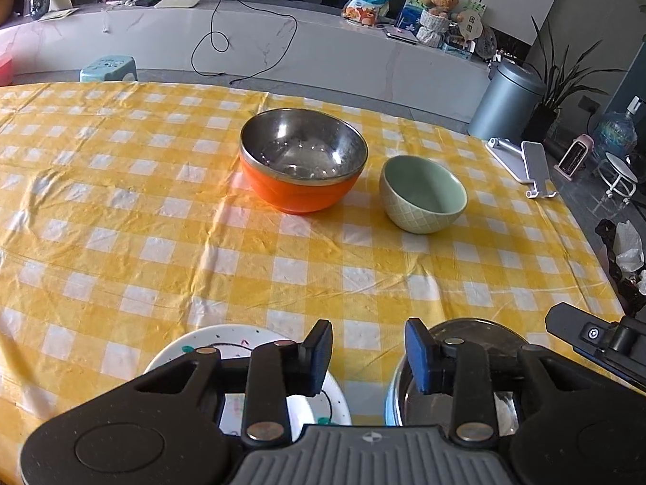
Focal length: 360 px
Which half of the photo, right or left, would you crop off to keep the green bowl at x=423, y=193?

left

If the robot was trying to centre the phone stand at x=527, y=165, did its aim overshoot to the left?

yes

